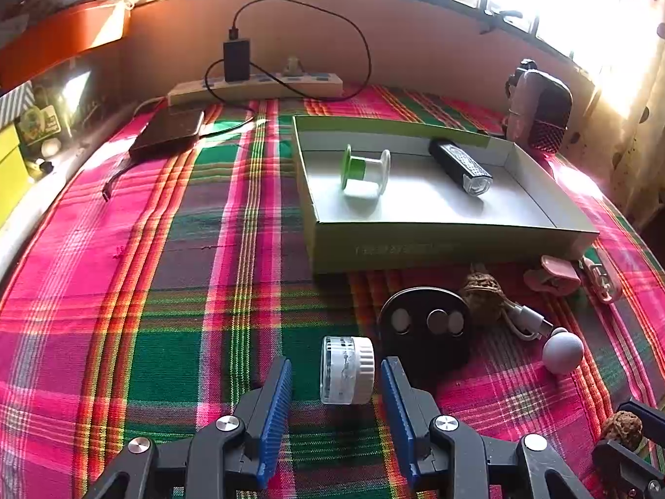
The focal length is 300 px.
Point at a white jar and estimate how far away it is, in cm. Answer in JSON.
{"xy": [347, 370], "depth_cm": 10.6}
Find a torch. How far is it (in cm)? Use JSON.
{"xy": [460, 167], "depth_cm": 22.6}
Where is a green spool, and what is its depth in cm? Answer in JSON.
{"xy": [365, 171], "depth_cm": 20.0}
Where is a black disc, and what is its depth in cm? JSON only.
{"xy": [426, 321], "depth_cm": 12.9}
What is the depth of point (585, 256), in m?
0.213
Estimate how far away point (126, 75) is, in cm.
34.2
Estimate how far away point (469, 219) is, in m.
0.212
